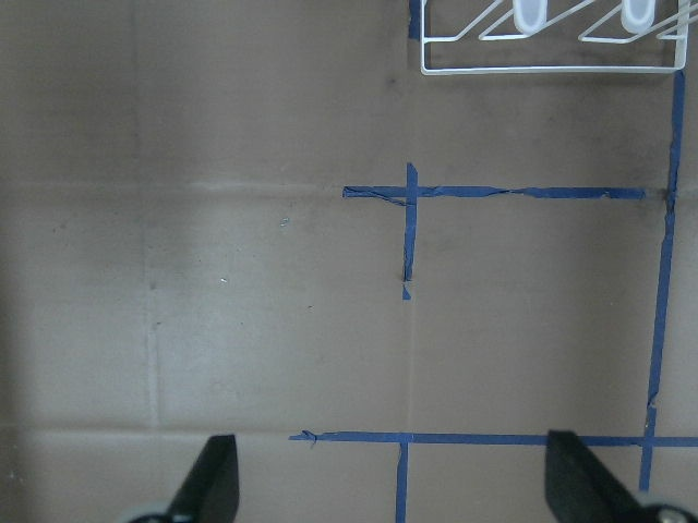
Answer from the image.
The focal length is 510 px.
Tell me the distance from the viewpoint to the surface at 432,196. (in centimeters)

47.1 cm

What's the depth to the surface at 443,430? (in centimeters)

50.1 cm

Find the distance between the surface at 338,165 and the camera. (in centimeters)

46.9 cm

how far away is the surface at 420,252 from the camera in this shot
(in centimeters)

47.8 cm

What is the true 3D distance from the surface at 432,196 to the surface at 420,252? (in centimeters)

5.3 cm

